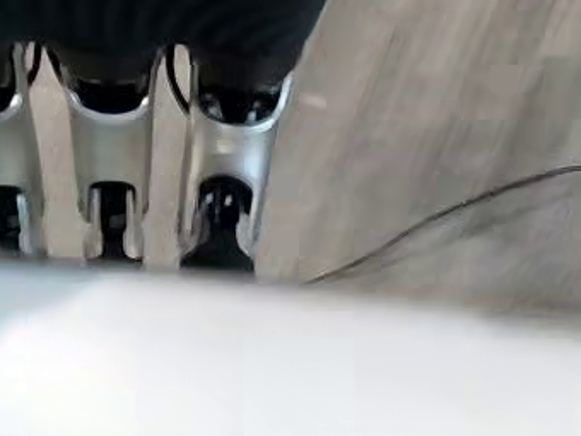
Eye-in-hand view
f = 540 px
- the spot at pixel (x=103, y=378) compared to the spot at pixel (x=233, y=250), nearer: spot at pixel (x=103, y=378)
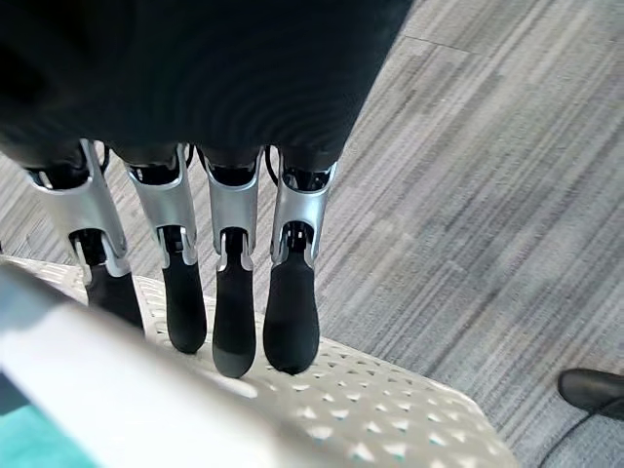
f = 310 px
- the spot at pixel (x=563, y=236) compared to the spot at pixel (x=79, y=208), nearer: spot at pixel (x=79, y=208)
